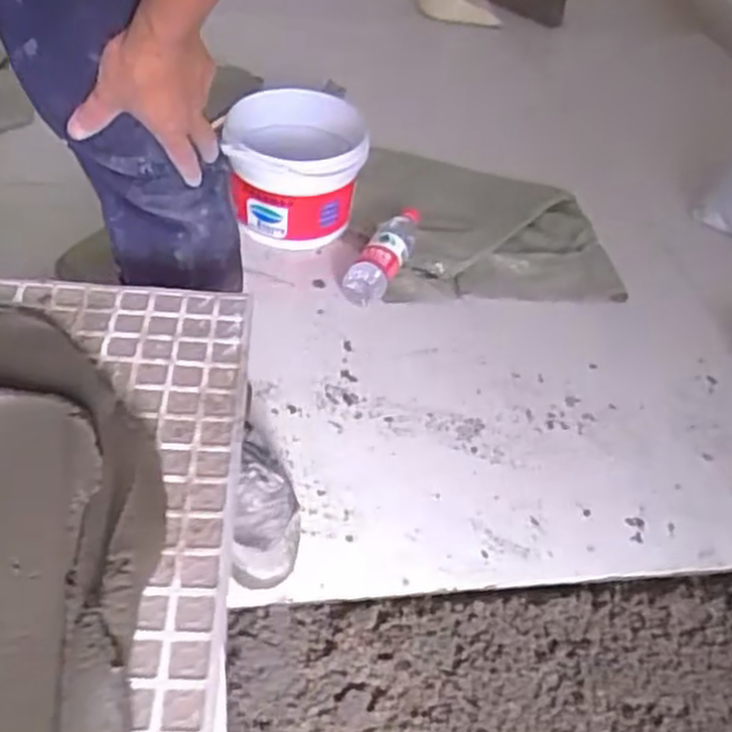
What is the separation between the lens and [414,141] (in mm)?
2167

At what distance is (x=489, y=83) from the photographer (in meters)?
2.16

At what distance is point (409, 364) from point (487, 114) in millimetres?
1313

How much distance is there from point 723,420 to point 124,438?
2.893ft

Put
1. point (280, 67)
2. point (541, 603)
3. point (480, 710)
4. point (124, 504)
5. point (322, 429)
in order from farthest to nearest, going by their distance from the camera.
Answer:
point (280, 67), point (322, 429), point (541, 603), point (480, 710), point (124, 504)

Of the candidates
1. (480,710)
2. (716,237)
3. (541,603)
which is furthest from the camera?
(716,237)

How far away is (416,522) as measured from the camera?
37.55 inches

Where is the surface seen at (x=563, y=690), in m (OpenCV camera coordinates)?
(0.203, 0.334, 0.839)

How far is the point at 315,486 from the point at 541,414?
0.34m

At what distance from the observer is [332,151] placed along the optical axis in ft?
4.14

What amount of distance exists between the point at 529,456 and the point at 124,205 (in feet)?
1.97

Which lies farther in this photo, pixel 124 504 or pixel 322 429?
pixel 322 429

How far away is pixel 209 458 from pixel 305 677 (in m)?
0.36

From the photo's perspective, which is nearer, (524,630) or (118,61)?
(118,61)

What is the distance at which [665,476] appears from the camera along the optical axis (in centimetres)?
105.9

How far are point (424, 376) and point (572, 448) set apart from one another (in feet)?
0.72

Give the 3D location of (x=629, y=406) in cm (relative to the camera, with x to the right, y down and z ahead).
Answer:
(36.4, 5.5, 110.7)

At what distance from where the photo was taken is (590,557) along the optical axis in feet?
3.08

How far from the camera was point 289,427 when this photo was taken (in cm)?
101.7

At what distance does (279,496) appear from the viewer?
0.90 metres

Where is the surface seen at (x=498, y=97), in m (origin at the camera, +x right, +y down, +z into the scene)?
(0.368, -0.748, 2.165)

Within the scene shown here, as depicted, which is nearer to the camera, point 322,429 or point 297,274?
point 322,429

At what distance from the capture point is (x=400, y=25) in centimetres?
212.6
